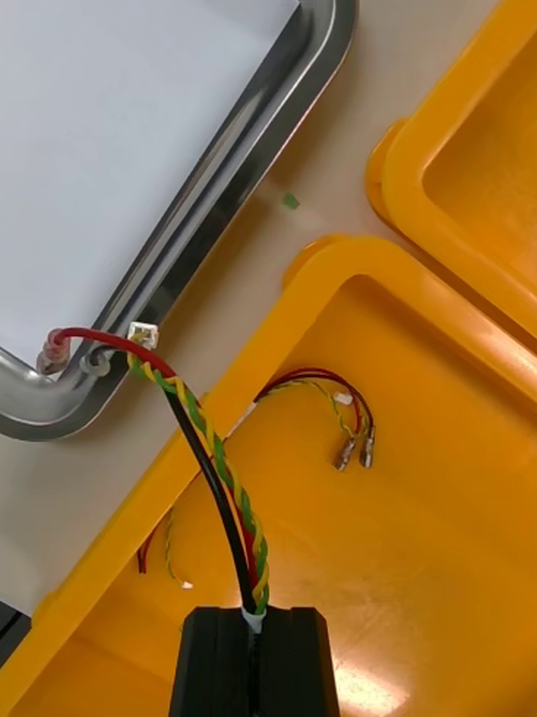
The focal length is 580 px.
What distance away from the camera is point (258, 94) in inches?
9.82

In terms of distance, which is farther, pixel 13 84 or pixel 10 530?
pixel 10 530

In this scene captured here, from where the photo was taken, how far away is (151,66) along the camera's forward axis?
0.248m

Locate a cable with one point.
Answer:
(218, 463)

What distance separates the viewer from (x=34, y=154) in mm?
257

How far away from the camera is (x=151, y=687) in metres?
0.350

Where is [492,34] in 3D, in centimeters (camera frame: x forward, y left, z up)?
(19.3, -7.6, 11.0)

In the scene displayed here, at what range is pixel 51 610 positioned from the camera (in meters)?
0.260

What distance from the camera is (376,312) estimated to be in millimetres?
288

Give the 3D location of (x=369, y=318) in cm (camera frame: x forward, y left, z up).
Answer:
(28.9, -5.0, 2.0)

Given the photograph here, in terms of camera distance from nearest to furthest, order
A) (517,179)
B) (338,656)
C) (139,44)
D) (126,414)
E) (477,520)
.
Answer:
(139,44)
(517,179)
(126,414)
(477,520)
(338,656)

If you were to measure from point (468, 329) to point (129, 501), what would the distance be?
0.157 m

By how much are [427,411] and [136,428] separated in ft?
0.504

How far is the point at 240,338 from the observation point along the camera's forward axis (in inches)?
11.57

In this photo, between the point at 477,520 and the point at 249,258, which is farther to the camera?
the point at 477,520

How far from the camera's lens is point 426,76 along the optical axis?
0.259 metres

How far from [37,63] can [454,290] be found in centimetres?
20.2
